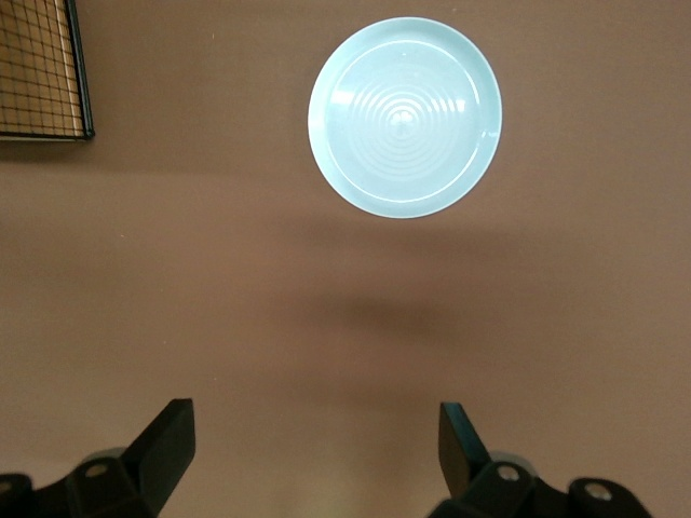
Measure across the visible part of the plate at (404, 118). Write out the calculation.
Actual span ≈ 18.7 cm
Edge pixels: (308, 117), (501, 117)
Span in the image = 501 - 308 = 193 px
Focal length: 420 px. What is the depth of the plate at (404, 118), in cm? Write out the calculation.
Depth = focal length · actual span / span in the image = 420 · 18.7 / 193 = 40.7 cm
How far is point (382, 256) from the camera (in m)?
0.454
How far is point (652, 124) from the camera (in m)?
0.389
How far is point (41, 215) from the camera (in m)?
0.492
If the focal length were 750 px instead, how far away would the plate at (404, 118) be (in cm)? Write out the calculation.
Depth = focal length · actual span / span in the image = 750 · 18.7 / 193 = 72.7 cm
